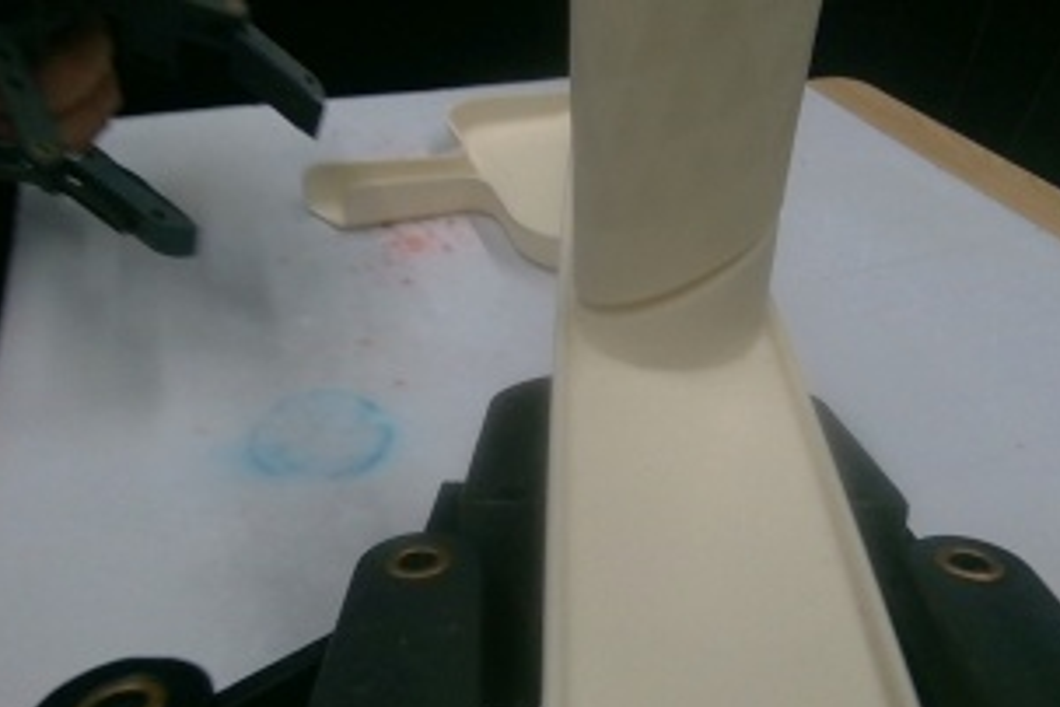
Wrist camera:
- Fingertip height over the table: 110 millimetres.
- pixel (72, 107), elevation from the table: 76 millimetres.
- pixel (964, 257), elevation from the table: 0 millimetres.
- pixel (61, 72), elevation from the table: 88 millimetres.
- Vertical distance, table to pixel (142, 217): 62 millimetres.
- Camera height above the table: 191 millimetres.
